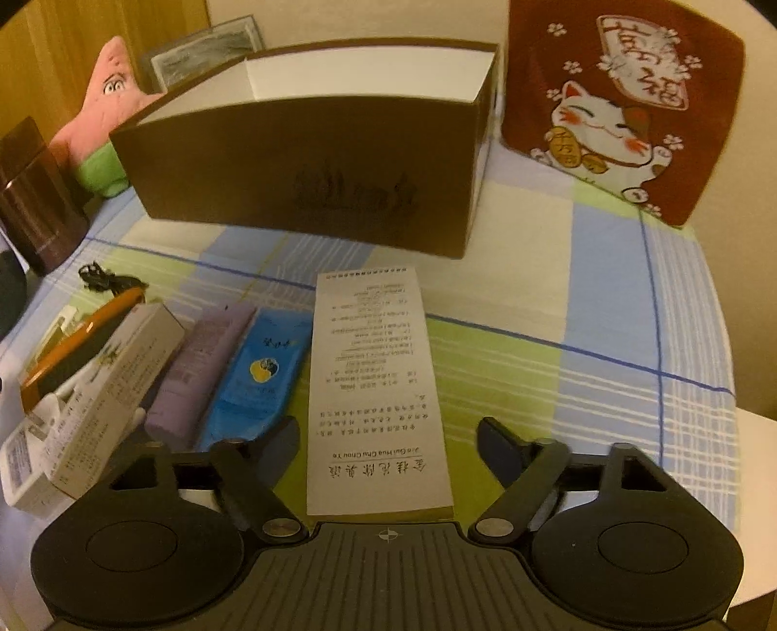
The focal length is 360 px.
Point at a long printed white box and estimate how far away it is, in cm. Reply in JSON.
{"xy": [379, 387], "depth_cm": 16.3}
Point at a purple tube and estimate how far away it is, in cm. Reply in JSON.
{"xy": [194, 373], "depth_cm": 18.9}
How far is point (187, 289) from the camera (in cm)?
26.1
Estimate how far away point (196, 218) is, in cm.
30.7
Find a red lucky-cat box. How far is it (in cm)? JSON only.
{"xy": [621, 107], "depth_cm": 22.9}
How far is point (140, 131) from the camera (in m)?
0.224
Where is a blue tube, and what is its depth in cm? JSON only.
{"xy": [253, 378], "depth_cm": 20.0}
